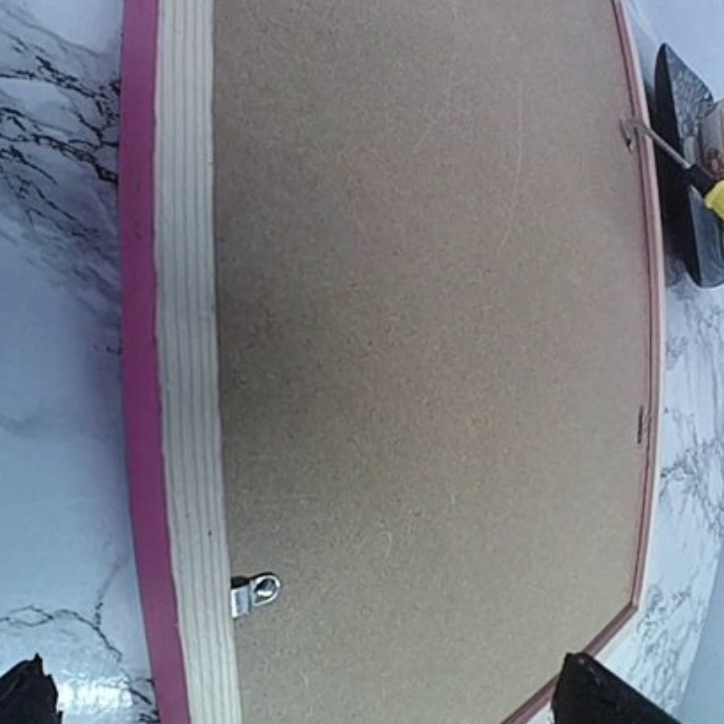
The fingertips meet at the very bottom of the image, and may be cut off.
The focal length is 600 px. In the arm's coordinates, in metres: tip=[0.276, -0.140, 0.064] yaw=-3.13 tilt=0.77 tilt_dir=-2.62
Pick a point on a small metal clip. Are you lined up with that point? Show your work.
Small metal clip: pixel (254, 592)
Spot straight below the gripper: (181, 618)
Gap right in the picture: about 0.023 m
Gap up in the picture: about -0.001 m
Picture right, in the arm's axes = (cos(yaw), sin(yaw)) = (cos(-3.13), sin(-3.13)) = (-1.000, -0.012)
Picture up, in the arm's axes = (-sin(yaw), cos(yaw)) = (0.012, -1.000)
Move = gap right * picture right + gap up * picture up = 0.023 * (-1.000, -0.012) + (-0.001) * (0.012, -1.000) = (-0.023, 0.001) m
Goal = tip + move = (0.276, -0.140) + (-0.023, 0.001) = (0.253, -0.139) m
Length of the move = sqrt((-0.023)^2 + 0.001^2) = 0.023 m
Lined up (within 0.02 m)? 0.023 >= 0.02, so no
